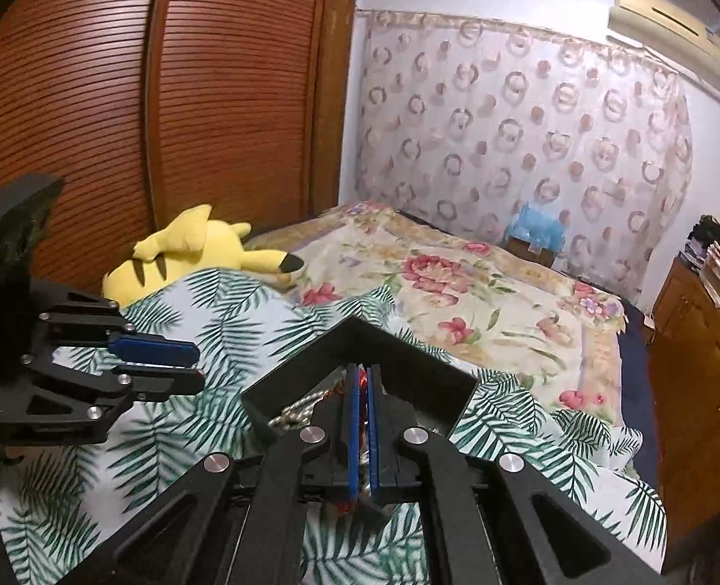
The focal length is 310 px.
At what distance from the camera does the spot at [319, 444] appear? (in cm) Format: JSON
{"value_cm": 7.4}

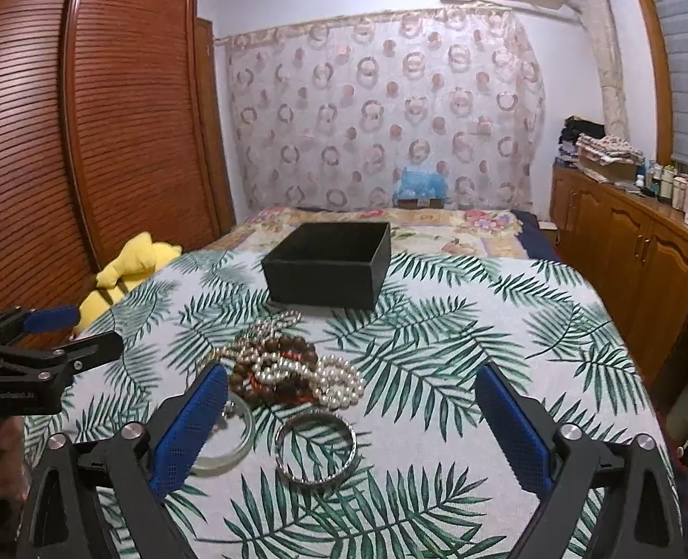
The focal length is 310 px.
At what distance from the camera does the spot at [524, 213] appear? (in cm) Format: JSON
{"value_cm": 136.4}

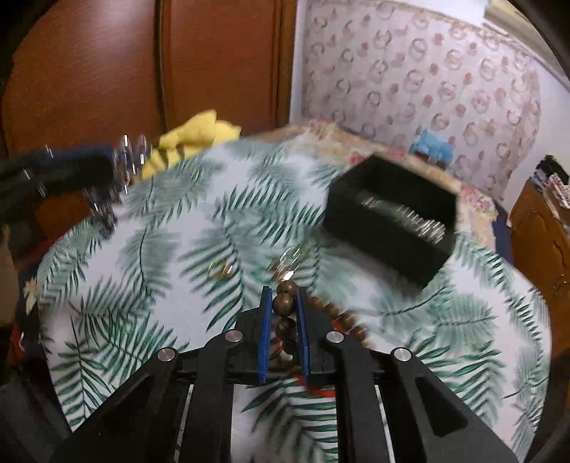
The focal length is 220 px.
At what distance from the camera does the spot at [344, 268] appear? (in cm) Format: JSON
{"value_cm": 20.2}

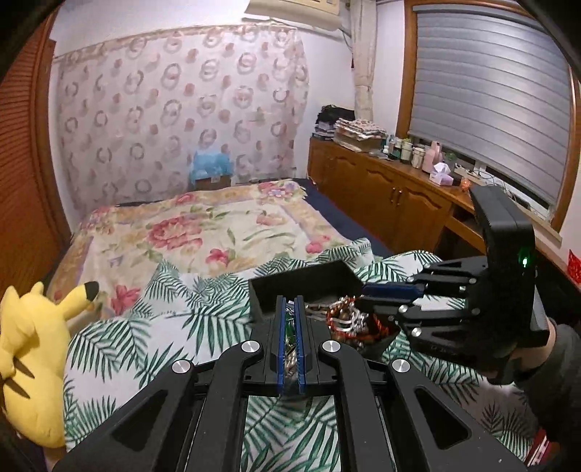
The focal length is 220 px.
At what distance from the camera does the spot at [268, 105] appear? (in cm) Format: JSON
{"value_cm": 169.8}

